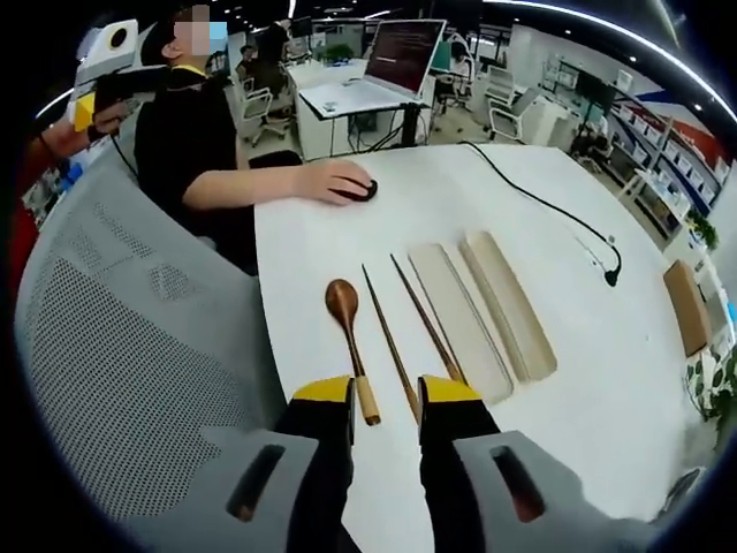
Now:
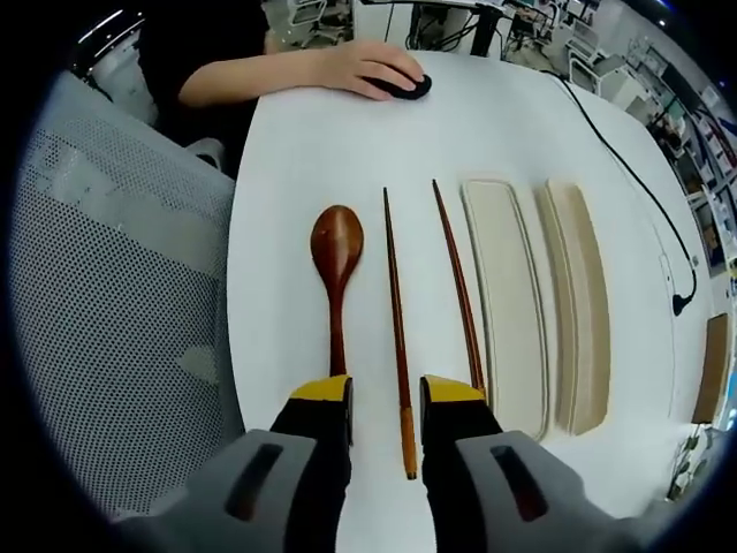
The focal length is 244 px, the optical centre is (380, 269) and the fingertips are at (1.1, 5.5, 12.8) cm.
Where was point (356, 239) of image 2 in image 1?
[352, 296]
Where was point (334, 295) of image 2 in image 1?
[347, 331]
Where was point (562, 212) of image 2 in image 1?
[478, 252]
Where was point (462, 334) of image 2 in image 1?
[433, 345]
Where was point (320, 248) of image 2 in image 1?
[333, 305]
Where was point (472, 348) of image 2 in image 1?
[442, 352]
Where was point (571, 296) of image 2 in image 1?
[499, 304]
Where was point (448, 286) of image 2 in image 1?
[415, 316]
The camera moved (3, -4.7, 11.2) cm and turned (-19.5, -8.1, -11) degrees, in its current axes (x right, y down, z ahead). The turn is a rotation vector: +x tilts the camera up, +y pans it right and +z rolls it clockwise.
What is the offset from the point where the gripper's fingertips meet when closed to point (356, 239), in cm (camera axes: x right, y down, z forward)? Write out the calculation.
In image 1: (352, 296)
Lens distortion: small
Corrected for the turn = (352, 296) rotated by (19.5, 8.1, 11) degrees = (390, 210)
Parallax in x = 390 - 356 = 34 px
Pixels from centre = 390 - 380 = 10 px
Depth = (focal length × move right - pixels from centre × move ahead) / parallax = (244 × 3 - 10 × 11.2) / 34 = (732 - 112) / 34 = 620 / 34 = 18.2 cm
Right of the camera = (x - centre x) × depth / focal length = (356 - 380) × 18.2 / 244 = -1.8 cm
Down from the camera = (y - centre y) × depth / focal length = (239 - 269) × 18.2 / 244 = -2.2 cm
From the fingertips = (right, down, depth) - fingertips = (-1.8, -2.2, 18.2) - (1.1, 5.5, 12.8) = (-2.9, -7.7, 5.4) cm
Would closing now pinch that exact spot? no
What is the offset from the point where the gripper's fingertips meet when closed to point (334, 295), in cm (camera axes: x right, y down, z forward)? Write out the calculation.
In image 1: (347, 331)
Lens distortion: small
Corrected for the turn = (347, 331) rotated by (19.5, 8.1, 11) degrees = (379, 243)
Parallax in y = 243 - 295 = -52 px
Pixels from centre = 243 - 269 = -26 px
Depth = (focal length × move down - pixels from centre × move ahead) / parallax = (244 × (-4.7) - (-26) × 11.2) / (-52) = (-1146.8 - (-291.2)) / (-52) = -855.6 / (-52) = 16.5 cm
Right of the camera = (x - centre x) × depth / focal length = (334 - 380) × 16.5 / 244 = -3.1 cm
Down from the camera = (y - centre y) × depth / focal length = (295 - 269) × 16.5 / 244 = 1.8 cm
From the fingertips = (right, down, depth) - fingertips = (-3.1, 1.8, 16.5) - (1.1, 5.5, 12.8) = (-4.2, -3.7, 3.7) cm
Would closing now pinch that exact spot? no
